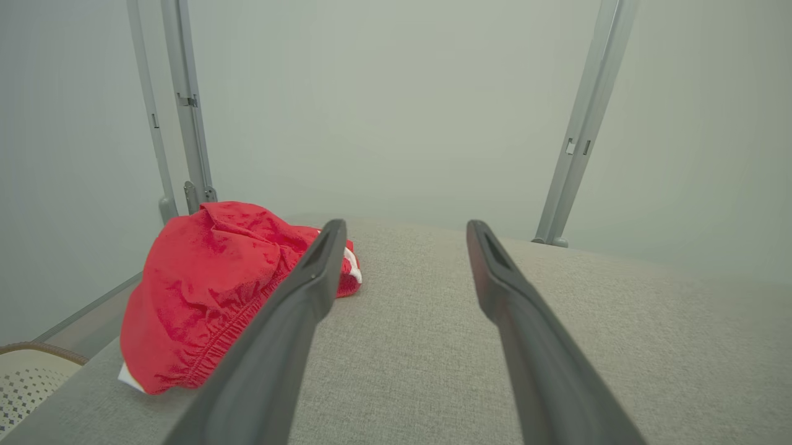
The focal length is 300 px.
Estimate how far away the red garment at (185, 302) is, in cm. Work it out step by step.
True span ≈ 18.6 cm
Endpoints: (130, 373), (260, 207)
Span in the image = √((260 − 130)² + (373 − 207)²) = 211 px
Distance from the camera = focal length × true span / span in the image = 300 × 18.6 / 211 = 26.4 cm
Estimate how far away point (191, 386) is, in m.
0.222
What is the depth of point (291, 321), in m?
0.069
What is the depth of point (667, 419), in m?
0.227
